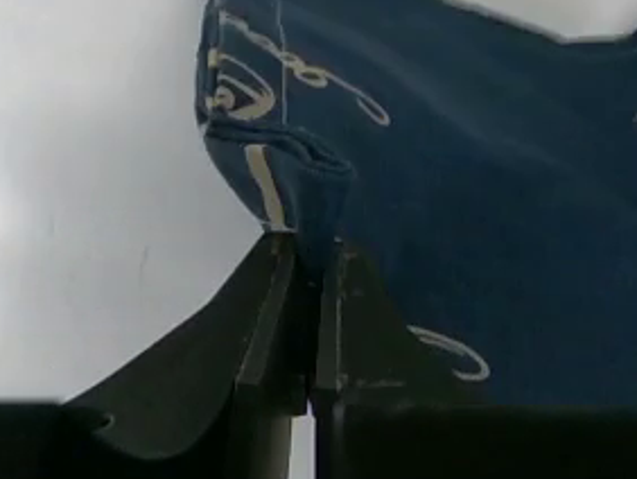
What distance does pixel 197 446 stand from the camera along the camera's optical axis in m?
0.066

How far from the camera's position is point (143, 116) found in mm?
425

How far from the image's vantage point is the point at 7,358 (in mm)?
410

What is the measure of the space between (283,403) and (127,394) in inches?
1.25

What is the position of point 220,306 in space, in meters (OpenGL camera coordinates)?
(-0.012, -0.008, -0.112)

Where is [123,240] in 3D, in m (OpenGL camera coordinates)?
(-0.092, 0.000, -0.423)

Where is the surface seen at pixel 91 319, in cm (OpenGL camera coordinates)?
(-10.5, -3.7, -42.0)

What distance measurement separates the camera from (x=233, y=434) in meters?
0.075

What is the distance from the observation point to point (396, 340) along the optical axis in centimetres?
10.0

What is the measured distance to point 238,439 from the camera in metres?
0.075

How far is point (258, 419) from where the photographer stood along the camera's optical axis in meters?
0.090

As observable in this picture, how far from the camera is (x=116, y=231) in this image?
422 mm

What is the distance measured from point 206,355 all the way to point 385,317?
0.024 m

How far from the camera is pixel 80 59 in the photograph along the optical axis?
0.416m
